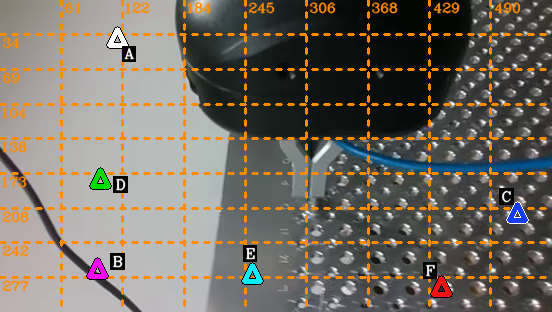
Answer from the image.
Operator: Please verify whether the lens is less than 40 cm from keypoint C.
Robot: Yep.
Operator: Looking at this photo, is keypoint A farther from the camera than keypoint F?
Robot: Yep.
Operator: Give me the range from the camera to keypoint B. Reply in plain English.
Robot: The camera depth at keypoint B is 28.3 cm.
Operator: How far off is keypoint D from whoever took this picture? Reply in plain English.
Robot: From where the picture was taken, keypoint D is about 32.6 cm away.
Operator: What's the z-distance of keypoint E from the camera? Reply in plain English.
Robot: The estimated depth of keypoint E from the camera is 26.8 cm.
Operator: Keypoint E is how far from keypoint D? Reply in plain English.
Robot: The Euclidean distance from keypoint D to keypoint E measures 15.5 cm.
